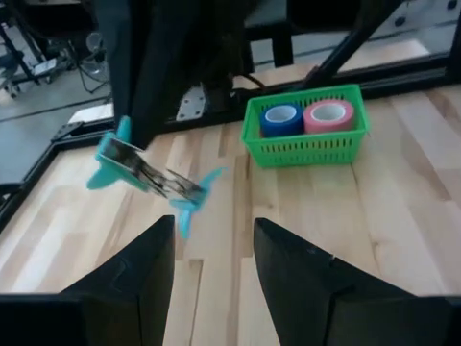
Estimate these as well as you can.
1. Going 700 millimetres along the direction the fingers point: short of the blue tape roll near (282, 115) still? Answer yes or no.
no
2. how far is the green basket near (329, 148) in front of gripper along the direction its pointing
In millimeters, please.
293 millimetres
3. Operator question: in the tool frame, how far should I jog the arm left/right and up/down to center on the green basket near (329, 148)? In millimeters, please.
right: 174 millimetres and down: 48 millimetres
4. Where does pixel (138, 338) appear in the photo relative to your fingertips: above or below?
below
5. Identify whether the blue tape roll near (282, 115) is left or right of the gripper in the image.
right
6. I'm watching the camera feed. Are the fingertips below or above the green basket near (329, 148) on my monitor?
below
